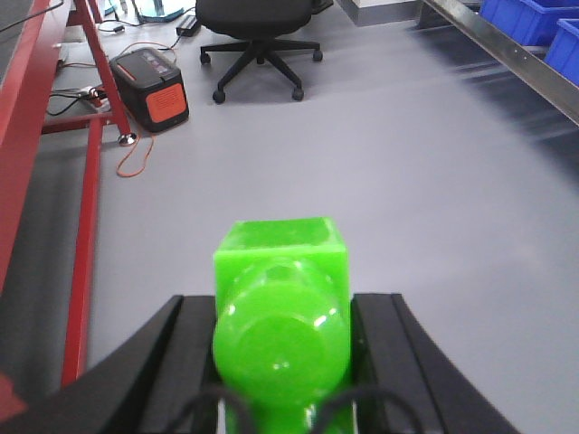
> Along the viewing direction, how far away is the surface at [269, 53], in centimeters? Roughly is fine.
216
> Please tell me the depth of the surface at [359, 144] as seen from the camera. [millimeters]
1880
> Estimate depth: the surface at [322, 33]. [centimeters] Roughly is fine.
258
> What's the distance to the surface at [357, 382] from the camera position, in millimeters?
98
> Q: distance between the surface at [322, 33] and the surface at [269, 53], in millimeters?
566
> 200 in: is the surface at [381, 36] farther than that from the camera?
No.
